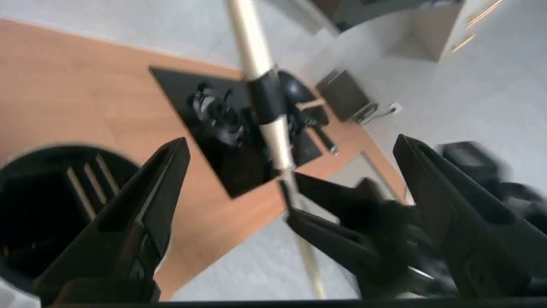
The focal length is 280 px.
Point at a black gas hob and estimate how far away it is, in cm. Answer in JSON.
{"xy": [240, 162], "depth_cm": 76.7}
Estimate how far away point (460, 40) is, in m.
1.730
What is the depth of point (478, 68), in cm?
177.3
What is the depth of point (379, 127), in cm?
206.4
